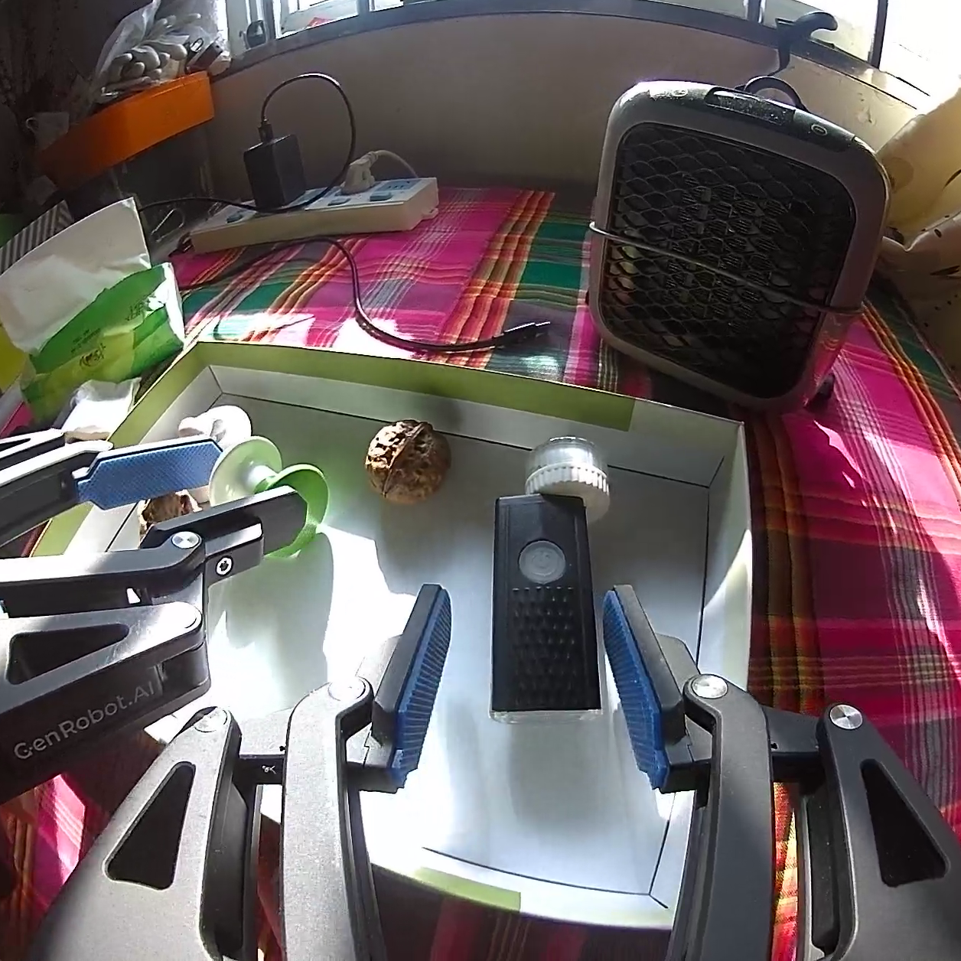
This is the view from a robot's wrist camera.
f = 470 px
Planning a pinch grasp: is the black flashlight at (x=545, y=610) narrower than the 2 in finger gap?
A) Yes
B) No
A
Farther one, the plaid cloth at (x=909, y=503) or the black flashlight at (x=545, y=610)?
A) the plaid cloth
B) the black flashlight
A
The white box at (x=721, y=548) from the black flashlight at (x=545, y=610), distance?
A) 1.2 in
B) 0.6 in
C) 2.3 in
D) 0.3 in
C
Find the depth of the white box at (x=721, y=548).
A) 3.3 in
B) 5.3 in
C) 8.6 in
B
